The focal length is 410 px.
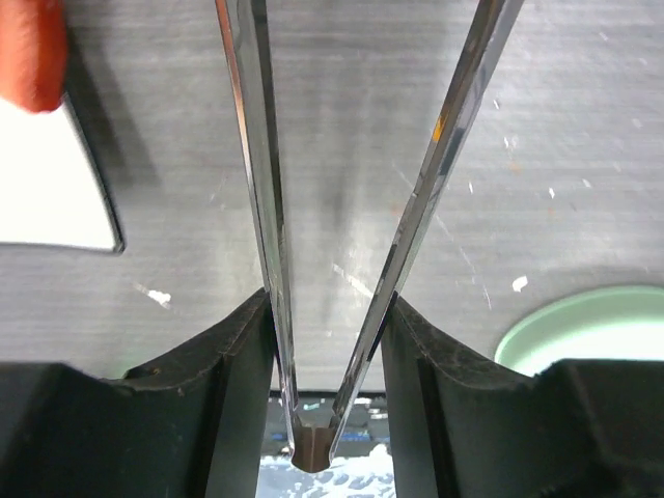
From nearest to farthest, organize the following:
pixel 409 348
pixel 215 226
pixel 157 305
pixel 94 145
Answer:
pixel 409 348
pixel 94 145
pixel 215 226
pixel 157 305

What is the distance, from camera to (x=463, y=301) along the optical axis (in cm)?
21.9

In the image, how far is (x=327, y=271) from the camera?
0.205m

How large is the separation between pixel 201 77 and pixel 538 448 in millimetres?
142

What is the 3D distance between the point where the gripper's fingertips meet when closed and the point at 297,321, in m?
0.088

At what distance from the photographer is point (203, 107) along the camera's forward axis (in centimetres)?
14.6

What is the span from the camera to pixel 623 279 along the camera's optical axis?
20.6 cm

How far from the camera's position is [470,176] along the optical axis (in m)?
0.165

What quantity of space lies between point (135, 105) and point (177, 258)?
78 mm

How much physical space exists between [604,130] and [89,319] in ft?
0.887

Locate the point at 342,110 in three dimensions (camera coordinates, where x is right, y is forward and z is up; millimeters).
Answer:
(4, 146, 51)

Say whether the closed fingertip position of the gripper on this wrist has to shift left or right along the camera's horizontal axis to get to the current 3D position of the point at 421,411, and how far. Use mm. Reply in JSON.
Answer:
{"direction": "right", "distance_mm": 19}

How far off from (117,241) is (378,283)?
0.121m

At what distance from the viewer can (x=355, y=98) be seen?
143 mm

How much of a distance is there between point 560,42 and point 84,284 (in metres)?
0.237

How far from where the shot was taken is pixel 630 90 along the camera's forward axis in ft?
0.458

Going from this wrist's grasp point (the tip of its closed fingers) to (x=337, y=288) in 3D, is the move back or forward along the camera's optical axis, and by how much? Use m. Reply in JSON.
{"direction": "forward", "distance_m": 0.064}

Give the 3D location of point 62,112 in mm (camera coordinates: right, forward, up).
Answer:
(-86, 128, 44)

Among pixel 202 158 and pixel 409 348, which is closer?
pixel 409 348

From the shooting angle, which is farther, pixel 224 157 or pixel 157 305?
pixel 157 305

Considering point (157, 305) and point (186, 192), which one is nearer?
point (186, 192)

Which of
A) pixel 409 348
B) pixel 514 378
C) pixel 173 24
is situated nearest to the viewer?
pixel 514 378

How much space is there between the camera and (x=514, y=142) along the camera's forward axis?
15.4cm

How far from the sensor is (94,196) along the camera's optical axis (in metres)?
0.147

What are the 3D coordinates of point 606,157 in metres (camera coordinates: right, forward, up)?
(0.107, 0.158, 0.037)

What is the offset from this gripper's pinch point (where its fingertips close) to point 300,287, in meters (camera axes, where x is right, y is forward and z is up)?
(-0.014, 0.063, -0.002)

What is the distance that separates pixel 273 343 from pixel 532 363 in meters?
0.159
